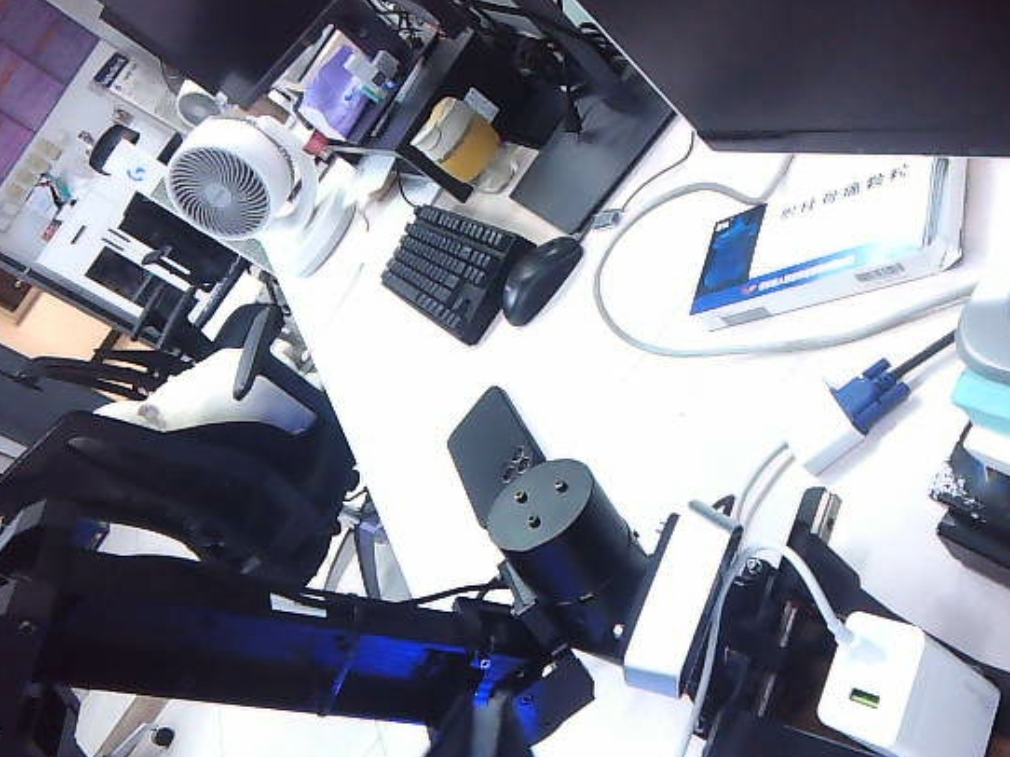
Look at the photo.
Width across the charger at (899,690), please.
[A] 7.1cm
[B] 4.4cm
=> B
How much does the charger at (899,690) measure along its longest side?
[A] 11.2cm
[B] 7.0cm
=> B
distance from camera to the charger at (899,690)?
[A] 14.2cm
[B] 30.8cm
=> B
